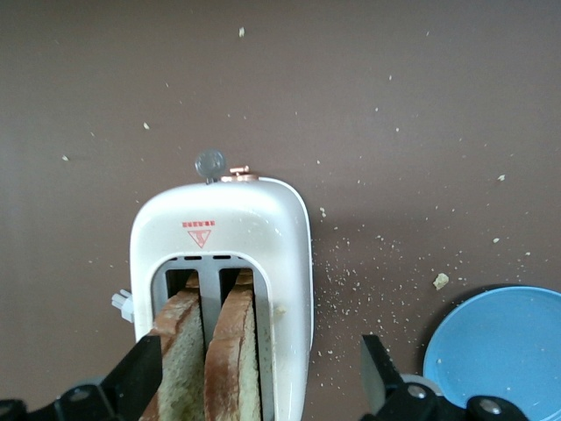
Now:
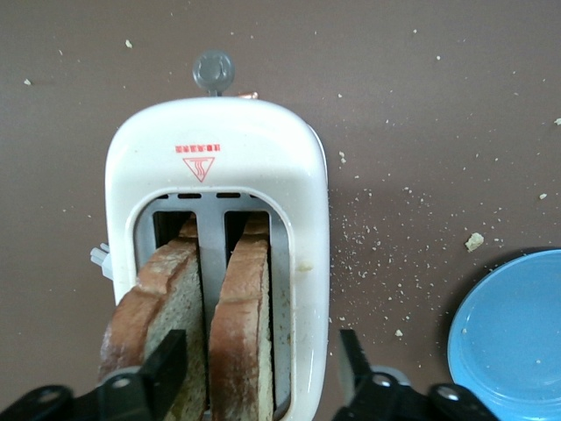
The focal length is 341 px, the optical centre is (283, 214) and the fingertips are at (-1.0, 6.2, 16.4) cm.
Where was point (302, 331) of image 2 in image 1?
[281, 362]
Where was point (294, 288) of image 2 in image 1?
[273, 327]
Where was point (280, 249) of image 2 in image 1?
[261, 297]
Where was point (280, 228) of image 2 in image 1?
[261, 281]
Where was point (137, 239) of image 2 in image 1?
[153, 291]
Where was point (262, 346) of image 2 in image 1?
[247, 373]
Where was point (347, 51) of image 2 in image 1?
[322, 126]
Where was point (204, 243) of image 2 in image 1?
[204, 293]
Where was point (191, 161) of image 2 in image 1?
[194, 233]
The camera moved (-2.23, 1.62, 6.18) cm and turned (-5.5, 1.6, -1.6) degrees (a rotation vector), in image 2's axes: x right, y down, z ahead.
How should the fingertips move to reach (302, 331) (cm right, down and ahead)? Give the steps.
Match in image 1: (281, 362)
Lens distortion: small
Without the rotation = (281, 362) rotated by (5.5, -1.6, 1.6) degrees = (268, 324)
Shift in x = 268 - 302 = -34 px
Pixels from centre = 268 - 283 = -15 px
Depth = (focal length · move right - pixels from centre · move ahead) / shift = (341 · (-2.23) - (-15) · 6.18) / (-34) = (-760.43 - (-92.7)) / (-34) = -667.73 / (-34) = 19.6 cm
Right of the camera = (x - centre x) · depth / focal length = (302 - 283) · 19.6 / 341 = 1.1 cm
Down from the camera = (y - centre y) · depth / focal length = (331 - 214) · 19.6 / 341 = 6.7 cm
From the fingertips = (right, down, depth) - fingertips = (1.1, 6.7, 19.6) - (-1.0, 6.2, 16.4) = (2.1, 0.5, 3.2) cm
Would the fingertips close on that exact spot? no
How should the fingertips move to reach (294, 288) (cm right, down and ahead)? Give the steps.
Match in image 1: (273, 327)
Lens distortion: small
Without the rotation = (273, 327) rotated by (5.5, -1.6, 1.6) degrees = (261, 291)
Shift in x = 261 - 294 = -33 px
Pixels from centre = 261 - 283 = -22 px
Depth = (focal length · move right - pixels from centre · move ahead) / shift = (341 · (-2.23) - (-22) · 6.18) / (-33) = (-760.43 - (-135.96)) / (-33) = -624.47 / (-33) = 18.9 cm
Right of the camera = (x - centre x) · depth / focal length = (294 - 283) · 18.9 / 341 = 0.6 cm
Down from the camera = (y - centre y) · depth / focal length = (288 - 214) · 18.9 / 341 = 4.1 cm
From the fingertips = (right, down, depth) - fingertips = (0.6, 4.1, 18.9) - (-1.0, 6.2, 16.4) = (1.6, -2.1, 2.5) cm
Would the fingertips close on that exact spot? no
